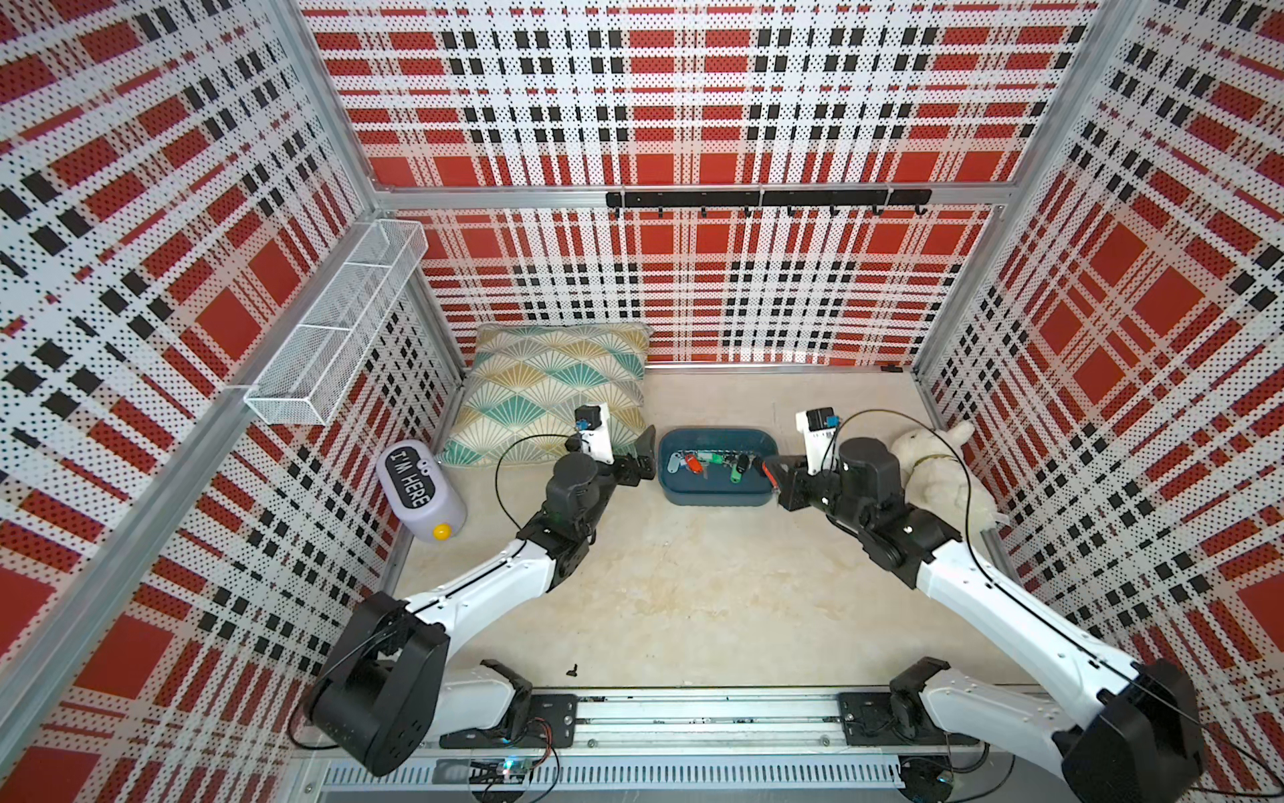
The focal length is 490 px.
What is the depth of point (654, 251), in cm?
104.5
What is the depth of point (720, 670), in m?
0.80
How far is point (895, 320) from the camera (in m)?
1.19
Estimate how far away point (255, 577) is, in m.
0.67
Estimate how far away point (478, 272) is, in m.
1.07
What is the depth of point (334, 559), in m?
0.82
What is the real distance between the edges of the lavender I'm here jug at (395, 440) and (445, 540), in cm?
23.3
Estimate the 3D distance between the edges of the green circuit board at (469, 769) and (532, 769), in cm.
11.4
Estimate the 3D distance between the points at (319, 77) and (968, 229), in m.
1.18
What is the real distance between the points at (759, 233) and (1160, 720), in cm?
89.8
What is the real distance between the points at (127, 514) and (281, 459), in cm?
21.0
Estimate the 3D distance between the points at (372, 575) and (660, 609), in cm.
55.2
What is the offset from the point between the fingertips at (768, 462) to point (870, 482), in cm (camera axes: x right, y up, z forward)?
8.1, -0.3, -20.8
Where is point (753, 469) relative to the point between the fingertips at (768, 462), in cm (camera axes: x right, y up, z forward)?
1.9, -3.9, 25.6
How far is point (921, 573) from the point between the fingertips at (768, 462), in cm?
29.5
